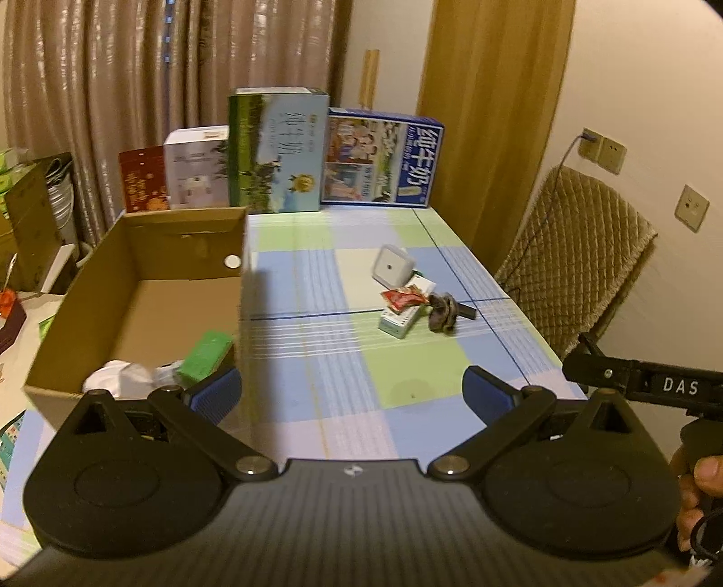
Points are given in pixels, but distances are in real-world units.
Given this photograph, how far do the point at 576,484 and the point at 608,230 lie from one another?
95.7 centimetres

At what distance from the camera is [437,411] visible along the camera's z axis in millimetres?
392

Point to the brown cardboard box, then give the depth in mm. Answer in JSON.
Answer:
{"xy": [136, 289], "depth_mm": 487}

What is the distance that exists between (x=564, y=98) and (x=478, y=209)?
0.512 m

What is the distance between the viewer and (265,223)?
0.712 metres

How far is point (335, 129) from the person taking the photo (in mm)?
699

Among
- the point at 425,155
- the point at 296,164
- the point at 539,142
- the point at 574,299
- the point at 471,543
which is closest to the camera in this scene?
the point at 471,543

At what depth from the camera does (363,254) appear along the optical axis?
0.656m

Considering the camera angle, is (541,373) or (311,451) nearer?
(311,451)

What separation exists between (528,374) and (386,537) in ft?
1.621

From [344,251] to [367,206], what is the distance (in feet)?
0.745

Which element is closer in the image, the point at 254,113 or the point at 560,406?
the point at 560,406

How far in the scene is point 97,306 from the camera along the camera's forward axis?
1.159ft

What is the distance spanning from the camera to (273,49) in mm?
1226

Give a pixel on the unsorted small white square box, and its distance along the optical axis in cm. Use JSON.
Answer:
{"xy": [392, 267], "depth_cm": 56.5}

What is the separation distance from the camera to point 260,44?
1.178m

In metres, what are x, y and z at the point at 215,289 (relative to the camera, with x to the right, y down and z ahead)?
(-0.225, 0.006, 0.520)

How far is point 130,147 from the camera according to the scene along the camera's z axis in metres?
1.309

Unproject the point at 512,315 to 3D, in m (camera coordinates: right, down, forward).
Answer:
(0.288, 0.054, 0.560)
